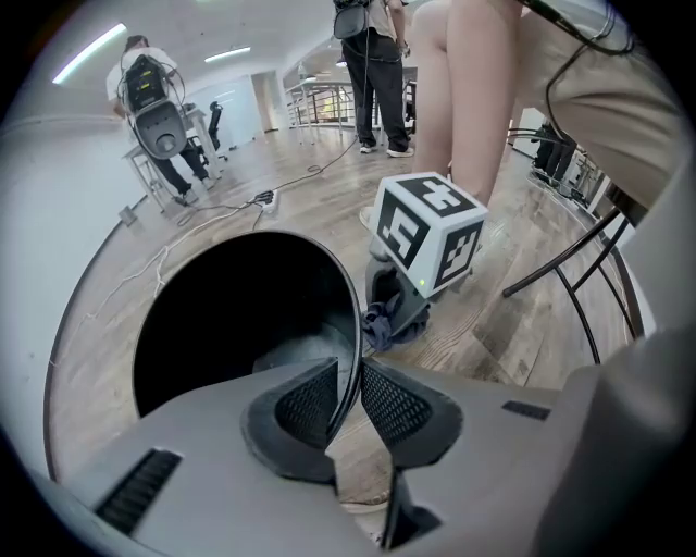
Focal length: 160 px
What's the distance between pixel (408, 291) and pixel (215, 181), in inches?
81.6 inches
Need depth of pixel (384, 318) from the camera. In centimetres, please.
22.0 centimetres
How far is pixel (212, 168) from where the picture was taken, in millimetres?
1309 millimetres
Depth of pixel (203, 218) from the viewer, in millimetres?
770 millimetres
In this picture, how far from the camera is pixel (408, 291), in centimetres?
18.2 centimetres
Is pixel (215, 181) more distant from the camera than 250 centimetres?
no
